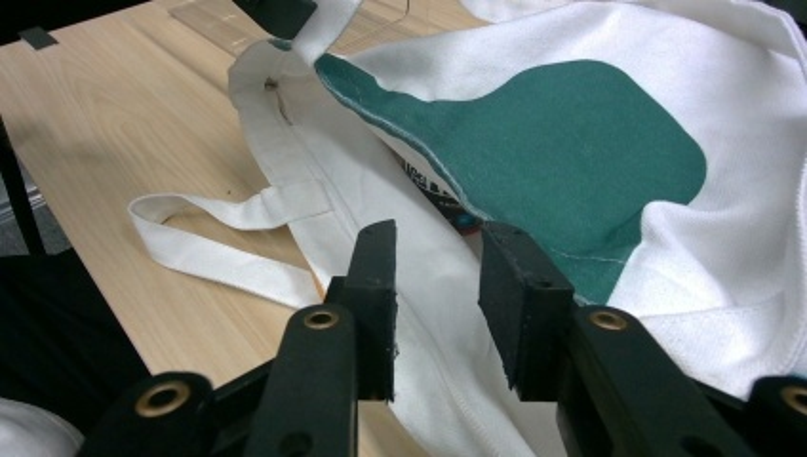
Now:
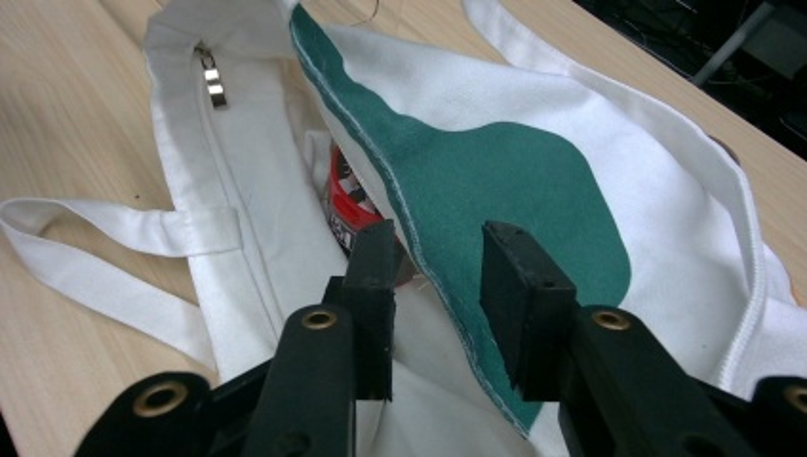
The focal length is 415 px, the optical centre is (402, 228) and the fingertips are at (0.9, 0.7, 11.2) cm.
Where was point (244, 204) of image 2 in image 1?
[328, 176]
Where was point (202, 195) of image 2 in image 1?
[291, 175]
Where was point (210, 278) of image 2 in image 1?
[310, 236]
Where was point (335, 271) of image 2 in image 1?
[423, 214]
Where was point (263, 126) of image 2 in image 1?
[335, 121]
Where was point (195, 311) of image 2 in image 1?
[299, 271]
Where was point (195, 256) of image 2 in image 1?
[293, 221]
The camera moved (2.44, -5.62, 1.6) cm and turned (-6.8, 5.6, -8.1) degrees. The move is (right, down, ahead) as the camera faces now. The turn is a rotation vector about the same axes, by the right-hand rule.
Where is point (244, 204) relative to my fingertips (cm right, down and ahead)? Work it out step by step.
In image 1: (328, 176)
Lens distortion: small
Corrected for the turn = (328, 176) rotated by (6.8, -5.6, 8.1) degrees = (295, 110)
Shift in y = 110 - 204 = -94 px
Pixels from centre = 110 - 228 = -118 px
Depth = (focal length × move down - pixels from centre × move ahead) / shift = (415 × (-5.62) - (-118) × 1.6) / (-94) = (-2332.3 - (-188.8)) / (-94) = -2143.5 / (-94) = 22.8 cm
Right of the camera = (x - centre x) × depth / focal length = (244 - 402) × 22.8 / 415 = -8.7 cm
Down from the camera = (y - centre y) × depth / focal length = (204 - 228) × 22.8 / 415 = -1.3 cm
From the fingertips = (right, down, depth) - fingertips = (-8.7, -1.3, 22.8) - (0.9, 0.7, 11.2) = (-9.6, -2.0, 11.6) cm
Between the fingers? no
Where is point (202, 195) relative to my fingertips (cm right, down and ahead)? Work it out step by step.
In image 1: (291, 175)
Lens distortion: small
Corrected for the turn = (291, 175) rotated by (6.8, -5.6, 8.1) degrees = (256, 102)
Shift in y = 102 - 195 = -93 px
Pixels from centre = 102 - 228 = -126 px
Depth = (focal length × move down - pixels from centre × move ahead) / shift = (415 × (-5.62) - (-126) × 1.6) / (-93) = (-2332.3 - (-201.6)) / (-93) = -2130.7 / (-93) = 22.9 cm
Right of the camera = (x - centre x) × depth / focal length = (202 - 402) × 22.9 / 415 = -11.0 cm
Down from the camera = (y - centre y) × depth / focal length = (195 - 228) × 22.9 / 415 = -1.8 cm
From the fingertips = (right, down, depth) - fingertips = (-11.0, -1.8, 22.9) - (0.9, 0.7, 11.2) = (-11.9, -2.5, 11.7) cm
Between the fingers? no
